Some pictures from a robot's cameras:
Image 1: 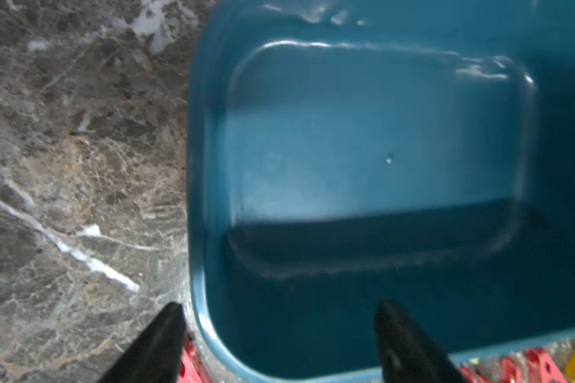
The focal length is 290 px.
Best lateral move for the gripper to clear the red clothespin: left.
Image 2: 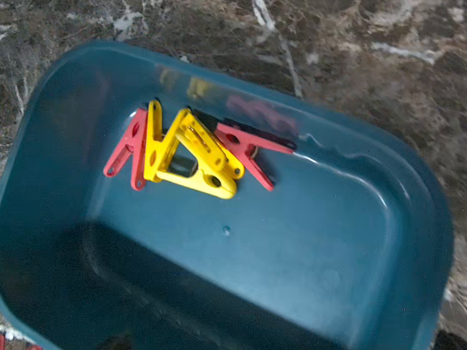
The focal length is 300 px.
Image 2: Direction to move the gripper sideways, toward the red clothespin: left.
